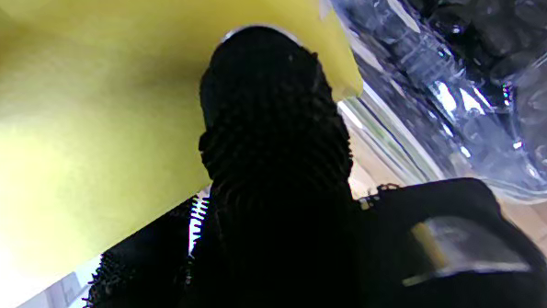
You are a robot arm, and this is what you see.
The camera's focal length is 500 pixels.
**Question:** How far is the spot at x=425, y=154 from where the picture was taken in mm? Answer in a sentence.
**Answer:** Seen from the camera, the spot at x=425, y=154 lies at a depth of 144 millimetres.

**Question:** depth from camera for the spot at x=315, y=143
Use mm. Answer in a sentence.
**Answer:** The camera sees the spot at x=315, y=143 at a depth of 75 millimetres.

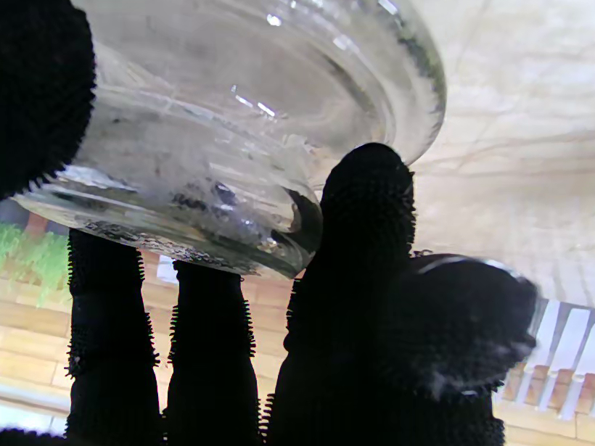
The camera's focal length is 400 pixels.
**Question:** How far is the spot at x=14, y=278 from where the picture was taken in mm? Answer in a sentence.
**Answer:** Seen from the camera, the spot at x=14, y=278 lies at a depth of 439 millimetres.

**Question:** depth from camera for the spot at x=25, y=248
Use mm. Answer in a sentence.
**Answer:** The camera sees the spot at x=25, y=248 at a depth of 452 millimetres.

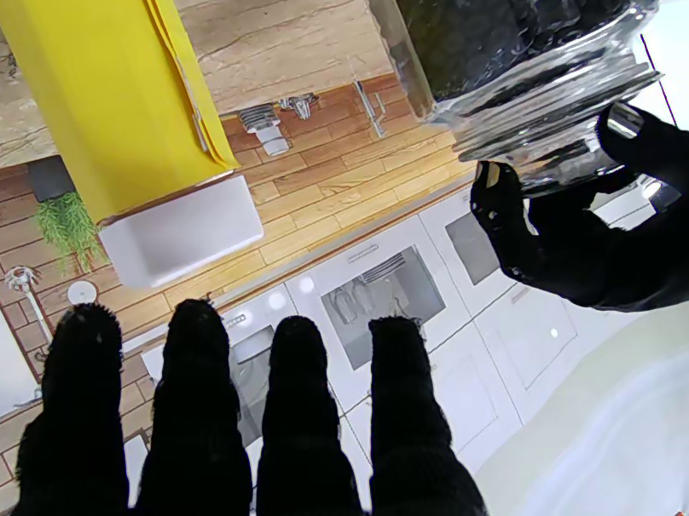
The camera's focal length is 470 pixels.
**Question:** How far is the spot at x=622, y=340 from where the picture was taken in mm? Answer in a sentence.
**Answer:** Seen from the camera, the spot at x=622, y=340 lies at a depth of 1111 millimetres.

**Question:** depth from camera for the spot at x=583, y=471
Use mm. Answer in a sentence.
**Answer:** The camera sees the spot at x=583, y=471 at a depth of 931 millimetres.

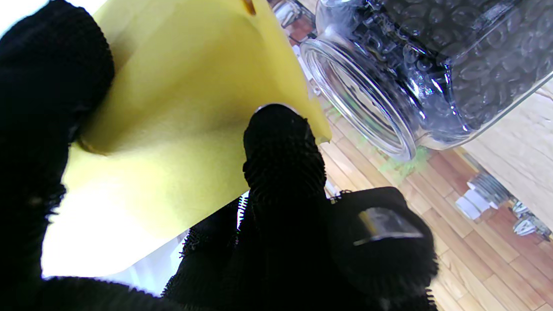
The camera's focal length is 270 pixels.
**Question:** How far is the spot at x=517, y=282 from where the picture was taken in mm? Answer in a sentence.
**Answer:** Seen from the camera, the spot at x=517, y=282 lies at a depth of 485 millimetres.

**Question:** depth from camera for the spot at x=549, y=57
Use mm. Answer in a sentence.
**Answer:** The camera sees the spot at x=549, y=57 at a depth of 126 millimetres.

